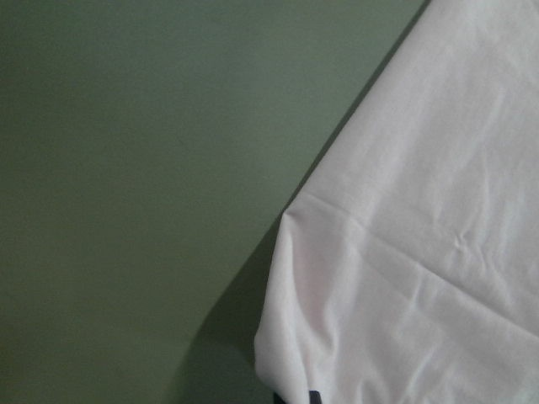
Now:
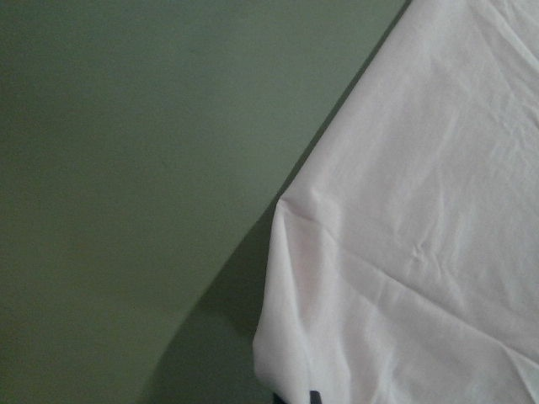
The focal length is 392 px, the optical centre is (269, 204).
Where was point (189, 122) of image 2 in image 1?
[208, 96]
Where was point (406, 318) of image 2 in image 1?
[446, 316]
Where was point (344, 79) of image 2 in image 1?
[379, 51]
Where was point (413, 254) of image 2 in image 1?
[455, 245]
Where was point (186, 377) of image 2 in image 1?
[201, 376]
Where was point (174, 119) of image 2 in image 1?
[192, 93]
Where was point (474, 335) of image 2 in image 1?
[522, 337]
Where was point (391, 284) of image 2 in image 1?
[429, 279]
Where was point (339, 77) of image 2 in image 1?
[374, 48]
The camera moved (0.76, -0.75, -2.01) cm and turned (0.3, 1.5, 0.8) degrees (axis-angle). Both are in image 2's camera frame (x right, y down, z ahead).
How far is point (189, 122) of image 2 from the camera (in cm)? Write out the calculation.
Same point in image 1: (208, 96)
Lens distortion: small
With the camera's turn undone = (208, 96) rotated by (-0.3, -1.5, -0.8) degrees = (196, 99)
Shift in y = 99 - 122 = -23 px
Pixels from centre = 99 - 204 = -105 px
Depth = (focal length * move down - pixels from centre * move ahead) / shift = (392 * (-0.75) - (-105) * (-2.01)) / (-23) = (-294 - 211.05) / (-23) = -505.05 / (-23) = 22.0 cm
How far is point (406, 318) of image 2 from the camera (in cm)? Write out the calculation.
Same point in image 1: (446, 316)
Lens distortion: small
With the camera's turn undone = (446, 316) rotated by (-0.3, -1.5, -0.8) degrees = (436, 315)
Shift in x = 436 - 406 = 30 px
Pixels from centre = 436 - 269 = 167 px
Depth = (focal length * move right - pixels from centre * move ahead) / shift = (392 * 0.76 - 167 * (-2.01)) / 30 = (297.92 - (-335.67)) / 30 = 633.59 / 30 = 21.1 cm
